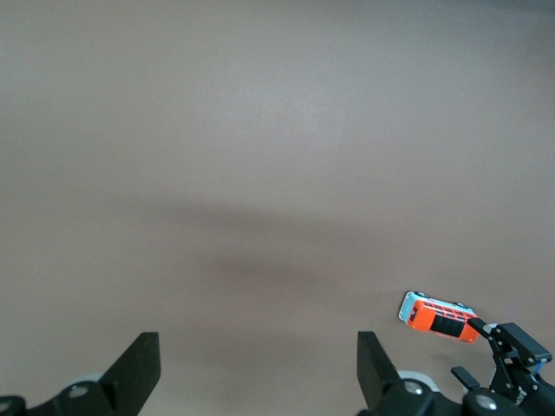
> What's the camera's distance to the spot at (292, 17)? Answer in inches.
19.7 inches
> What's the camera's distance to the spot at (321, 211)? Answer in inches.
21.6 inches
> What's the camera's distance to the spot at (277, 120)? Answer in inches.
20.7 inches
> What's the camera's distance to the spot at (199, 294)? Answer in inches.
22.5 inches
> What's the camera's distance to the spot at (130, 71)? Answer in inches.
20.1 inches
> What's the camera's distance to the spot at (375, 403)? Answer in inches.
4.5 inches
